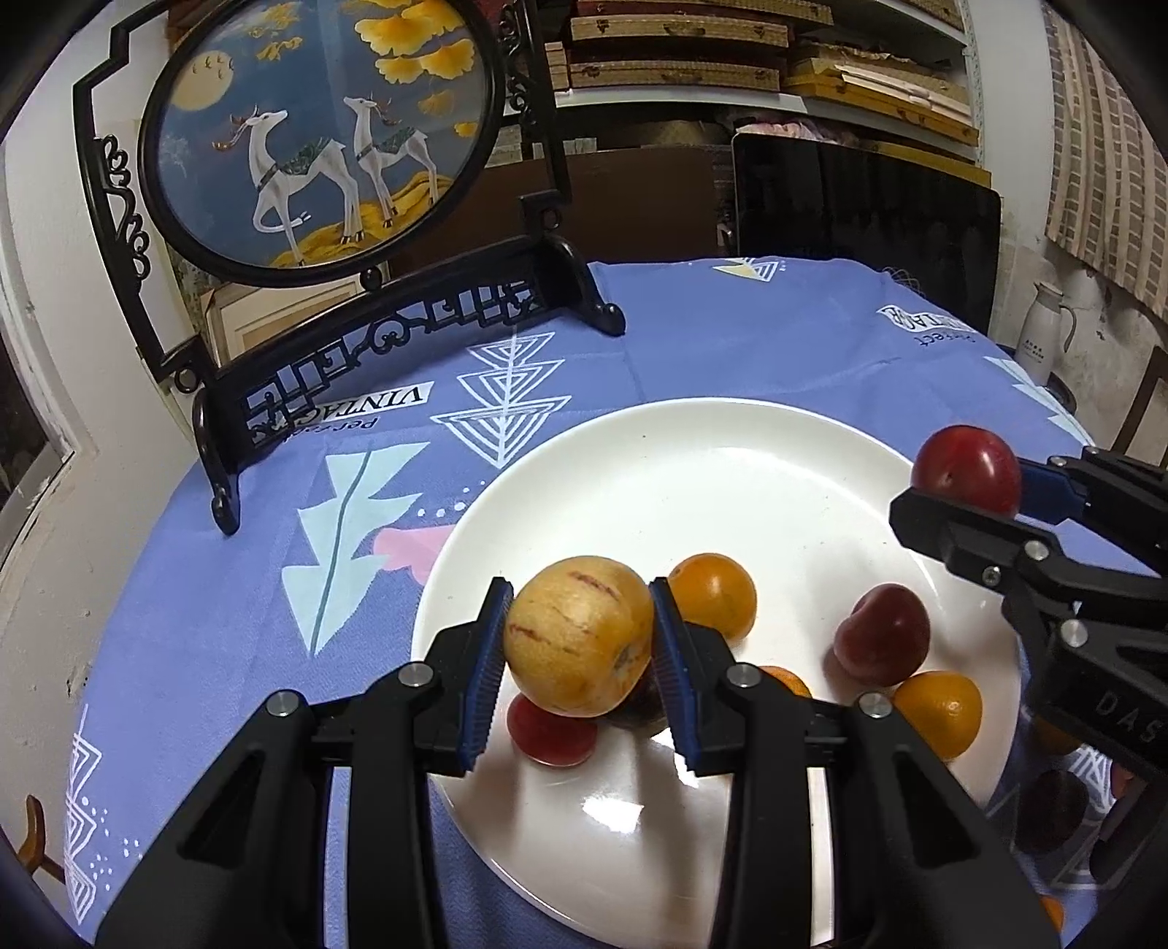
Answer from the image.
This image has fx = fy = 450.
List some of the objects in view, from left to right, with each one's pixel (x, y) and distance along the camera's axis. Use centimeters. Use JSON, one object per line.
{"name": "black ornate stand", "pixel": [244, 407], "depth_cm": 29.8}
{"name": "blue tablecloth", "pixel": [316, 593], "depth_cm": 21.7}
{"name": "red cherry tomato", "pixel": [548, 739], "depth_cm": 12.6}
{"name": "white plate", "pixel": [623, 847], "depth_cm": 11.4}
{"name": "brown wooden box", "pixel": [647, 204], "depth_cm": 93.1}
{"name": "small orange fruit", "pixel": [712, 590], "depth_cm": 15.1}
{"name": "red cherry tomato", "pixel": [885, 639], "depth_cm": 12.3}

